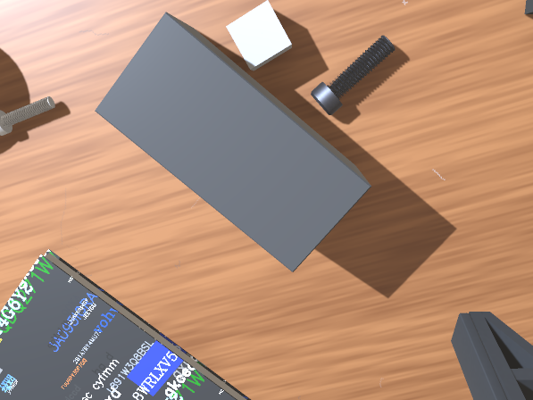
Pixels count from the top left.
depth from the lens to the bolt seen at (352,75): 31 cm.
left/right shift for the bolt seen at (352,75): Right 7 cm.
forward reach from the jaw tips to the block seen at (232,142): 17 cm.
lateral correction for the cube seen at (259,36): Right.
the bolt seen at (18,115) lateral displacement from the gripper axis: Left 14 cm.
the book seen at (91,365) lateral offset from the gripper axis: Left 10 cm.
